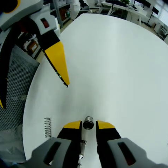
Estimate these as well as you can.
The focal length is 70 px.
### How far does the camera sit from the surface at [33, 104]?
~6.6 inches.

### Any idea how far the surface at [118, 43] is from the grey metal pin seen at [88, 123]?
~10.3 inches.

### Of the surface at [26, 88] and the surface at [121, 94], which lies nearer to the camera?
The surface at [121, 94].

